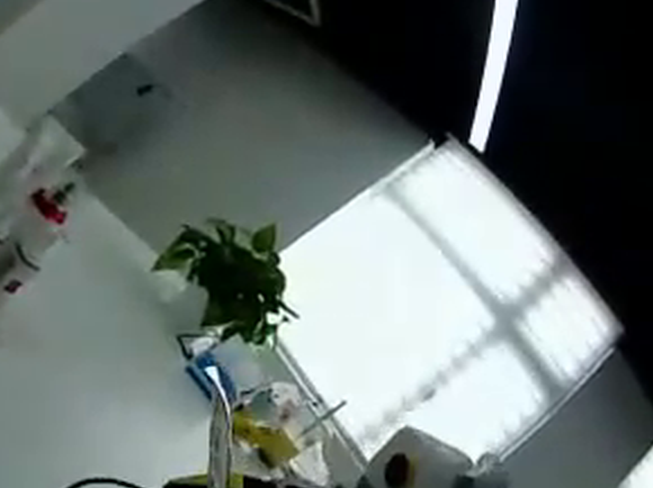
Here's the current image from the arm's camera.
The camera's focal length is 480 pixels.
The depth of the surface at (496, 358) is 2.6 meters.
The depth gap between the surface at (68, 329) and the farther surface at (478, 185) is 2.4 meters.
Along the camera's viewing axis, the surface at (165, 109) is 3.2 meters out.
A straight line from the surface at (314, 75) to the surface at (282, 288) would be 2.4 meters long.
The range from the camera to the surface at (282, 288) is 1.3 meters.
The distance from the camera to the surface at (314, 75) is 3.3 meters.
Along the camera's viewing axis, the surface at (359, 390) is 2.5 meters out.
